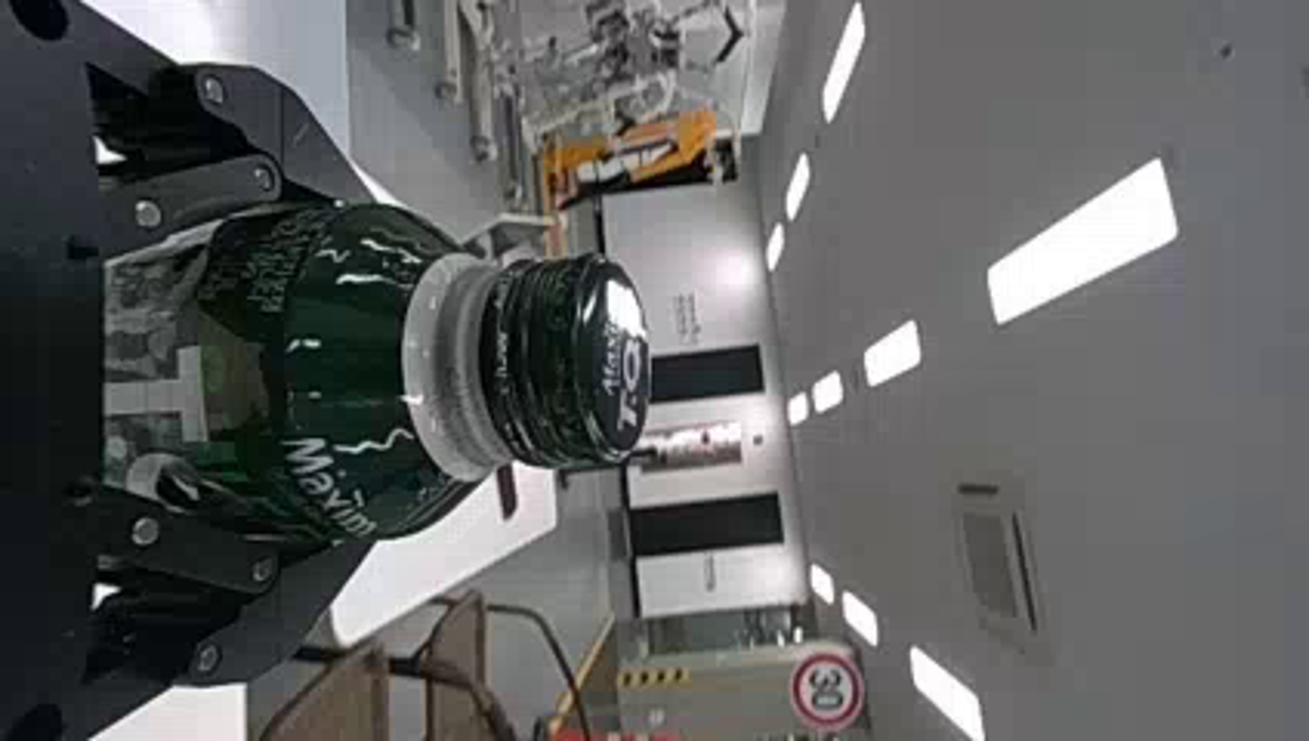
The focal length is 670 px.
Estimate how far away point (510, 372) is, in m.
0.120
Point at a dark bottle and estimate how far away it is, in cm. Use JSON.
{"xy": [344, 365], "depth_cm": 11.3}
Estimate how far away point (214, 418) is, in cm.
11.4
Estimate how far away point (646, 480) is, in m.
7.870
